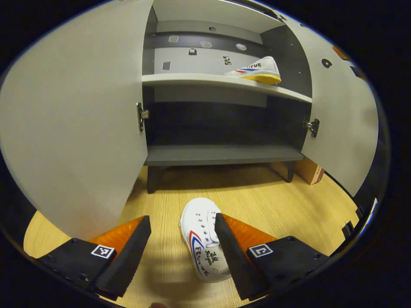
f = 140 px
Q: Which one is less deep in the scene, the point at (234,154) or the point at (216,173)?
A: The point at (234,154) is nearer.
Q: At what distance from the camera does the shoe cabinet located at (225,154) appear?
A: Close to 33.6 cm.
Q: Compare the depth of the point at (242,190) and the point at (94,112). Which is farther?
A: The more distant is the point at (242,190).
